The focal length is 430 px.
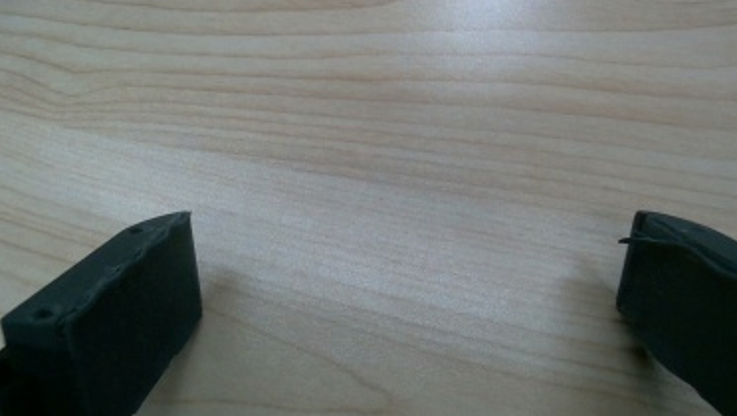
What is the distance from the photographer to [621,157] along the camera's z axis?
0.11 m

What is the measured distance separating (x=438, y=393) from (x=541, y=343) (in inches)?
0.97

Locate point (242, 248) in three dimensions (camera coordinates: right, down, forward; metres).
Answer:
(-0.030, 0.010, 0.102)

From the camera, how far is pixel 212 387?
8.9 centimetres

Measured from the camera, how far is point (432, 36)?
132mm

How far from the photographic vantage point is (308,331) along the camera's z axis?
0.309ft

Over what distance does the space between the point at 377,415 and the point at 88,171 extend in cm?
9.4

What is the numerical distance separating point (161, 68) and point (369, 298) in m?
0.09

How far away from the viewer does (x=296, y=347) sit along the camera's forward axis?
9.3 cm

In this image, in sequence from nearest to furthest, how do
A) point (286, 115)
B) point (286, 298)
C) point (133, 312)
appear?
point (133, 312) → point (286, 298) → point (286, 115)

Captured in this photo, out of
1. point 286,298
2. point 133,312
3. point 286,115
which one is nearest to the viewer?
point 133,312

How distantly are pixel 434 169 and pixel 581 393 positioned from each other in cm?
6.0

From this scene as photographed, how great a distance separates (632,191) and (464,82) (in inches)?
2.09

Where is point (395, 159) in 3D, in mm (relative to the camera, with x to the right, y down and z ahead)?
(7, -13, 113)

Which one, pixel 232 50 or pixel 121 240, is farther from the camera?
pixel 232 50

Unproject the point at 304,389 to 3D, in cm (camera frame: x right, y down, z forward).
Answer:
(-1.3, 3.7, 8.9)

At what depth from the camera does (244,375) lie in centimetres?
9.0

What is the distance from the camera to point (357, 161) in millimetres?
113

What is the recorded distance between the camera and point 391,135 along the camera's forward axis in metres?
0.12

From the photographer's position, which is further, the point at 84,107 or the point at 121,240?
the point at 84,107

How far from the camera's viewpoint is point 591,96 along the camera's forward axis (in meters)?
0.12

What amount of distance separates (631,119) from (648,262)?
2.38 inches

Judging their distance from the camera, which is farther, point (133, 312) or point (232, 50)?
point (232, 50)
